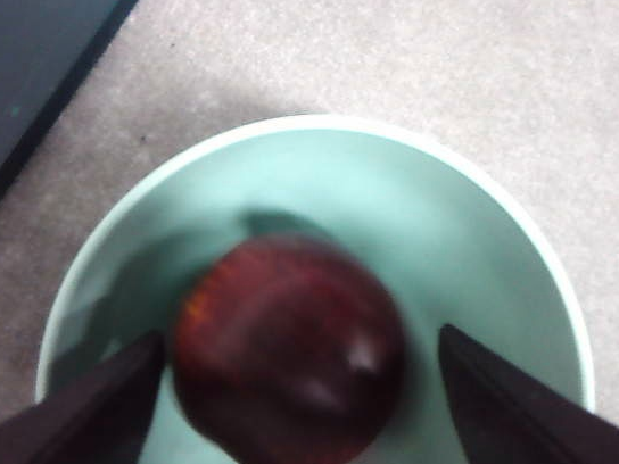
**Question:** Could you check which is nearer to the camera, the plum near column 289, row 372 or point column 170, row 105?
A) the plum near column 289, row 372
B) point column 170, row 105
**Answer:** A

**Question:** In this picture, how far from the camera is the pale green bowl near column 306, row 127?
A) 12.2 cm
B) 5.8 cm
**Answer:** A

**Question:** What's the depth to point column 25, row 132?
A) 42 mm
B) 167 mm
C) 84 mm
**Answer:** B

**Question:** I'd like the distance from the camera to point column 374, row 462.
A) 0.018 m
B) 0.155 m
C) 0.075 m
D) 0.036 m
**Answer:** B

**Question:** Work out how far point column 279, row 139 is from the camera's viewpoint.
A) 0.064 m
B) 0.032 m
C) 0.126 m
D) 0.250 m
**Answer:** C

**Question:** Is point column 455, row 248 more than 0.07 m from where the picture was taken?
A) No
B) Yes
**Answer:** B

